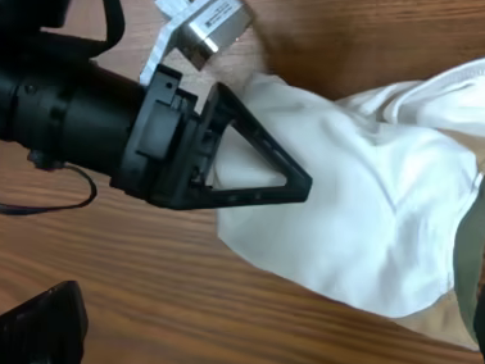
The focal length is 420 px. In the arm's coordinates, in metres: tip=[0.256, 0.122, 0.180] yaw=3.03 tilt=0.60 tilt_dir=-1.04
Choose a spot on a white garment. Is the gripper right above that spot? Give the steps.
White garment: pixel (358, 242)
Going straight down, the gripper lands at: (391, 223)
Gap right in the image ≈ -0.018 m
Gap up in the image ≈ -0.011 m
Image right, in the arm's axes = (cos(yaw), sin(yaw)) = (cos(3.03), sin(3.03)) = (-0.994, 0.111)
Image up, in the arm's axes = (-sin(yaw), cos(yaw)) = (-0.111, -0.994)
Move = gap right × image right + gap up × image up = -0.018 × (-0.994, 0.111) + (-0.011) × (-0.111, -0.994) = (0.019, 0.009) m
New position = tip + move = (0.256, 0.122) + (0.019, 0.009) = (0.275, 0.131) m
Length of the move = √(0.019² + 0.009²) = 0.021 m
Lined up (within 0.02 m)? 0.021 ≥ 0.02, so no
